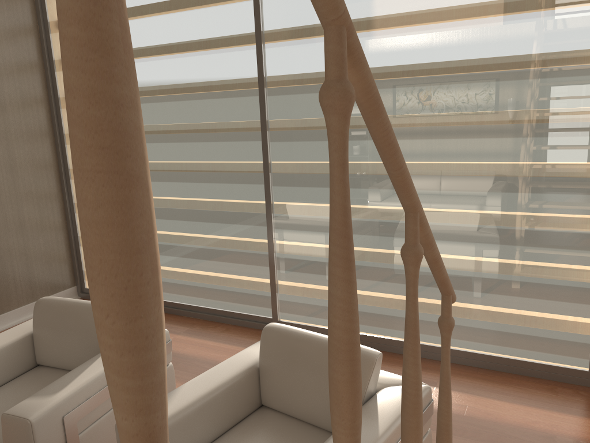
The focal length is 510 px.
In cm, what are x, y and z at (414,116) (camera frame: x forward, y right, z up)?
(316, 74, 65)

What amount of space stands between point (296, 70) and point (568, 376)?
2572mm

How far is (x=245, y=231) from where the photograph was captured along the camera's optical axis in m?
3.96

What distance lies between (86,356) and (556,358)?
2.69 m

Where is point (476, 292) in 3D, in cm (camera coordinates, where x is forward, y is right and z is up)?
(322, 114, -44)

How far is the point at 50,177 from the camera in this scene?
15.3ft

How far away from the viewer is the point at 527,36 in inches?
110

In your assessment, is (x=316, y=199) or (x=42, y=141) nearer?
(x=316, y=199)

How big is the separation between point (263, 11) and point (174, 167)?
1.42 meters

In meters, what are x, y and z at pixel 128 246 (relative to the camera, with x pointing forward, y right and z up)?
(0.35, -0.11, -0.02)

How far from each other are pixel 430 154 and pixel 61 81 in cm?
329

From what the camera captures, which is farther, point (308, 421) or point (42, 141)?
point (42, 141)

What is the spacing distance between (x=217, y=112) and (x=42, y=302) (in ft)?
5.98

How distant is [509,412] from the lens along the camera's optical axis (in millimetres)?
2824

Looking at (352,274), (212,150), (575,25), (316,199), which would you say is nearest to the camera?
(352,274)

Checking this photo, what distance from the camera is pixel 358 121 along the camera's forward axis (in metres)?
3.34

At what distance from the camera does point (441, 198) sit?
320 cm

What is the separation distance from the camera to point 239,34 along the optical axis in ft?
11.9

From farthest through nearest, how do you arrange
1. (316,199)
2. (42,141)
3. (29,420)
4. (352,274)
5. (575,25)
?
(42,141) → (316,199) → (575,25) → (29,420) → (352,274)

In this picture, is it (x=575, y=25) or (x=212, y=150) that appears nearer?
(x=575, y=25)

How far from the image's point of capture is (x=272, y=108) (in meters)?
3.60

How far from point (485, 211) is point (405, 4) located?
133cm

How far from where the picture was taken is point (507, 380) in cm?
314
